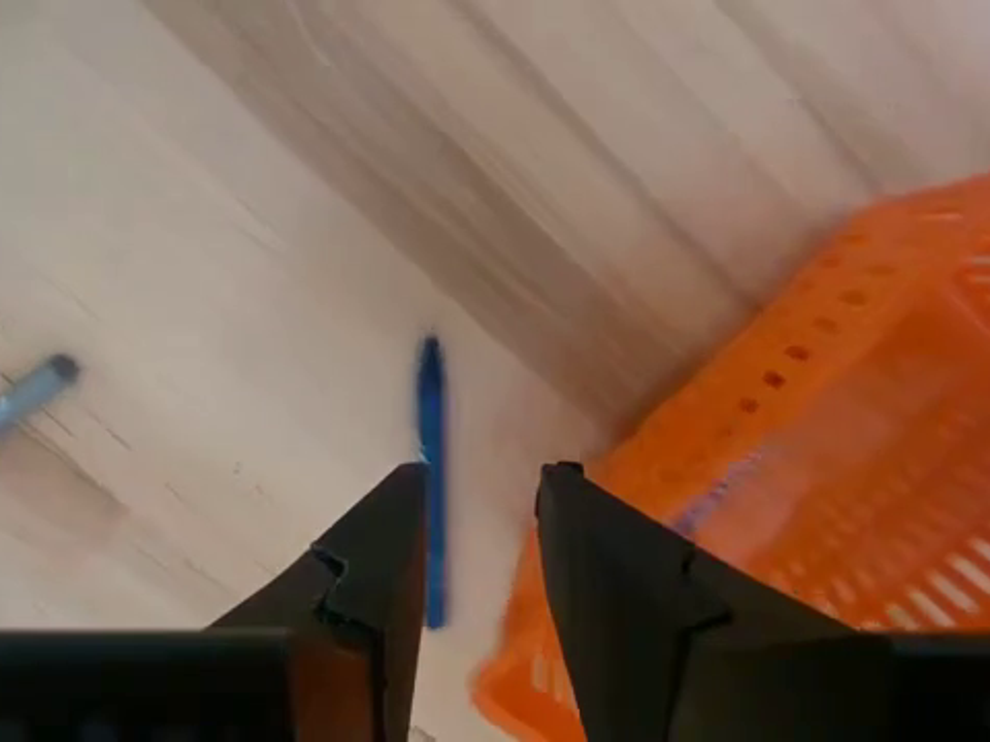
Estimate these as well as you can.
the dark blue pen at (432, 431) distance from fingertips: 0.073 m
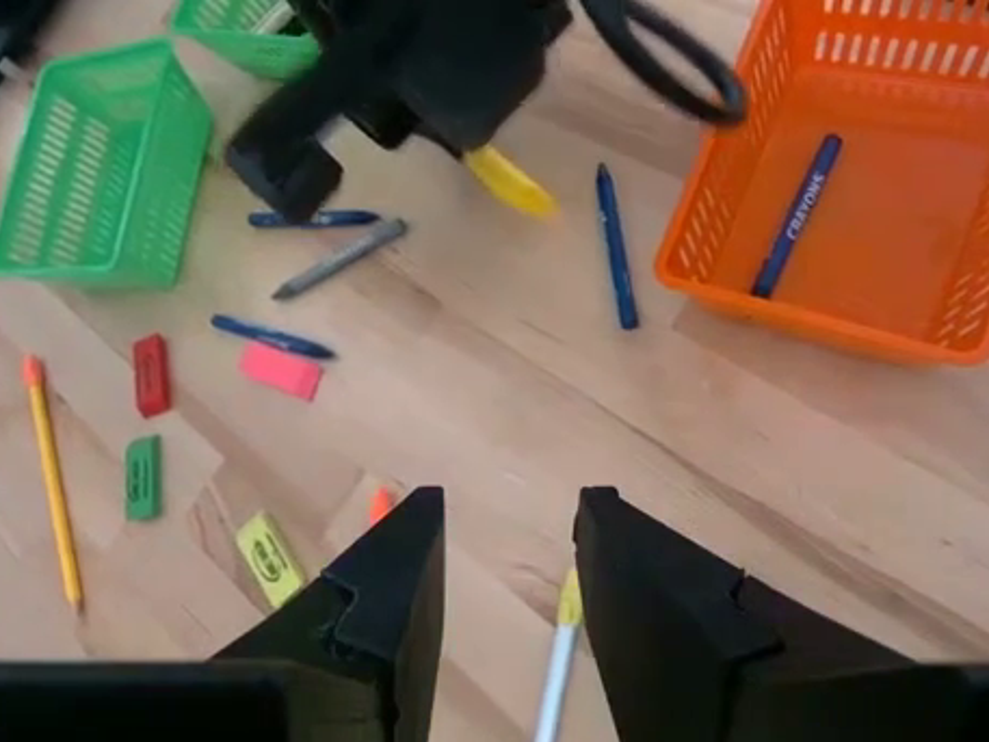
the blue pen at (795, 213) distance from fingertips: 0.257 m
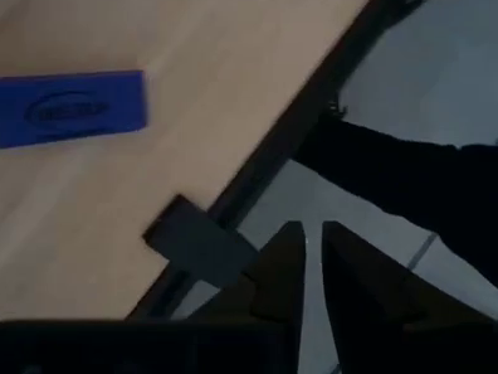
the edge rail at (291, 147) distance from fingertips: 0.100 m
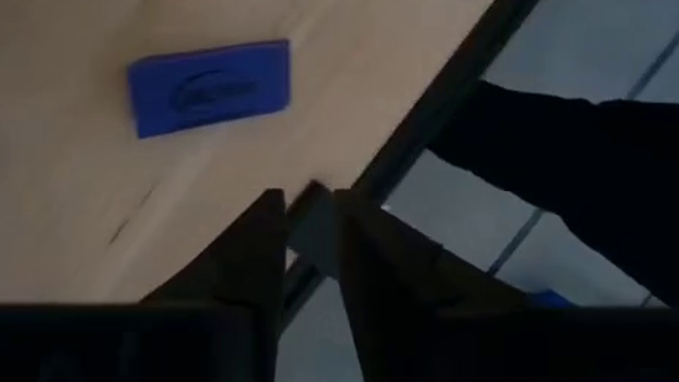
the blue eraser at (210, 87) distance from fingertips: 0.049 m
